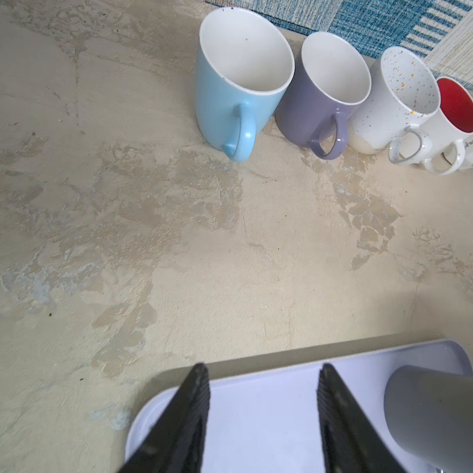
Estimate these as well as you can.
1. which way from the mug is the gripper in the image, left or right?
Left
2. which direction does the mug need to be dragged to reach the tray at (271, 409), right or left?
Left
